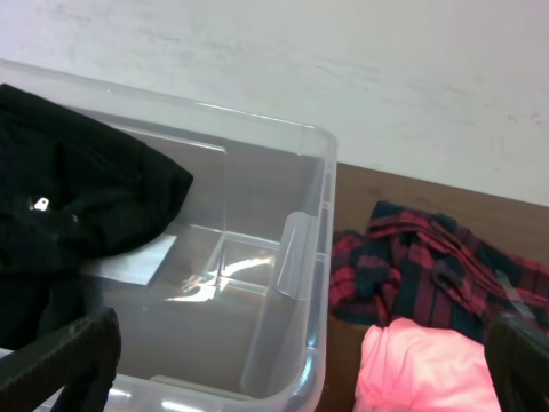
[INFO] Tool tip up/down in camera frame to the pink garment at [426, 366]: down
[INFO] the pink garment at [426, 366] L-R distance from jaws (inches): right by 3.2
[INFO] axial distance tip to the pink garment at [426, 366] (inches): 4.3
